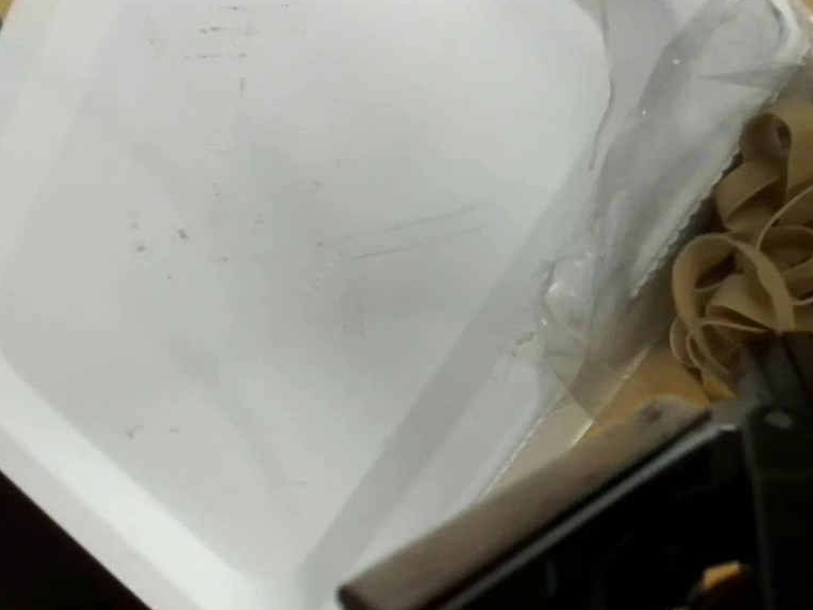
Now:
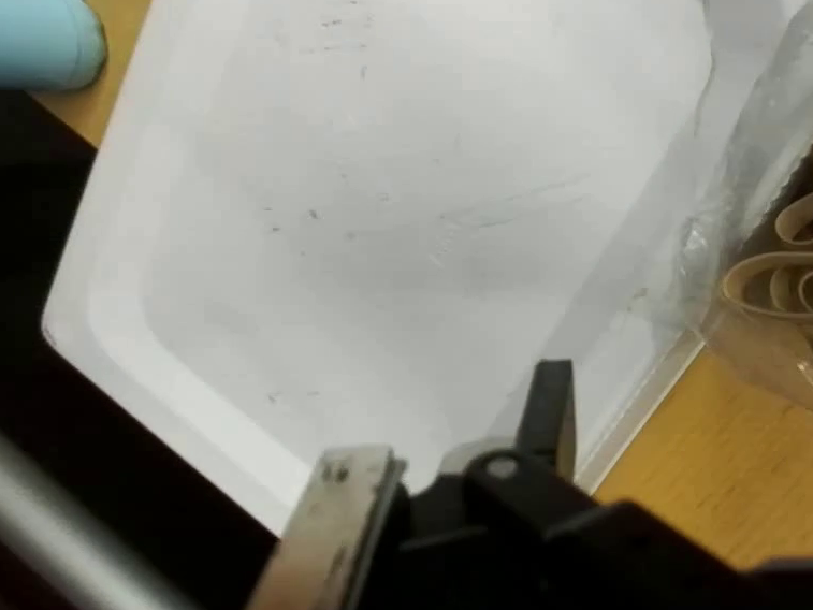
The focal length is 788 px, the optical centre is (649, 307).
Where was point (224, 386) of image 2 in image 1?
[79, 416]
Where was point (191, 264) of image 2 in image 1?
[48, 282]
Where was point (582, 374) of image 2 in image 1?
[463, 422]
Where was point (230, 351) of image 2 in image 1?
[87, 379]
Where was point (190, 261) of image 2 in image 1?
[47, 278]
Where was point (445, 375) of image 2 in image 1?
[318, 415]
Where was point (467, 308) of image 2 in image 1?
[344, 344]
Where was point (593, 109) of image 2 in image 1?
[484, 135]
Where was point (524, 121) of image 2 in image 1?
[411, 145]
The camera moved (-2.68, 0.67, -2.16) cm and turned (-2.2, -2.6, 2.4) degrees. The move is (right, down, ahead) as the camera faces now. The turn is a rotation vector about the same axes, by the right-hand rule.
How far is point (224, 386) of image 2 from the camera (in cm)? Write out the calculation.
Same point in image 1: (79, 416)
Lens distortion: small
Without the rotation = (79, 416) rotated by (2.2, 2.6, -2.4) degrees = (139, 405)
Parallax in x = 139 - 224 = -85 px
Pixels from centre = 139 - 649 = -510 px
Depth = (focal length · move right - pixels from centre · move ahead) / parallax = (788 · (-2.68) - (-510) · (-2.16)) / (-85) = (-2111.84 - 1101.6) / (-85) = -3213.44 / (-85) = 37.8 cm
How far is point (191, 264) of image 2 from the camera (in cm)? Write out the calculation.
Same point in image 1: (48, 282)
Lens distortion: small
Without the rotation = (48, 282) rotated by (2.2, 2.6, -2.4) degrees = (101, 277)
Parallax in x = 101 - 191 = -90 px
Pixels from centre = 101 - 649 = -548 px
Depth = (focal length · move right - pixels from centre · move ahead) / parallax = (788 · (-2.68) - (-548) · (-2.16)) / (-90) = (-2111.84 - 1183.68) / (-90) = -3295.52 / (-90) = 36.6 cm
